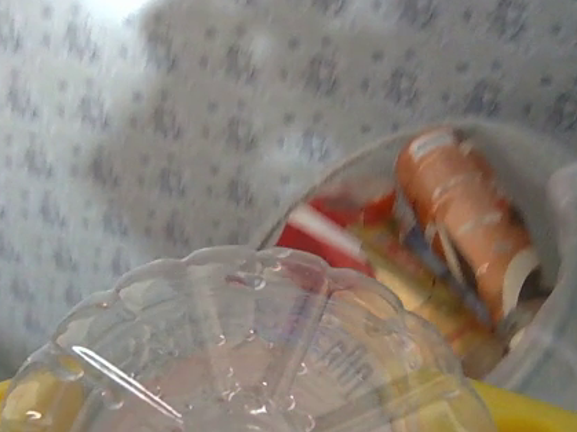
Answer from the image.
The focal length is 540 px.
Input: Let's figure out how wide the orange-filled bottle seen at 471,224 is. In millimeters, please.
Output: Around 50mm.
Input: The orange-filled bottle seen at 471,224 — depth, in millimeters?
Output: Around 310mm.
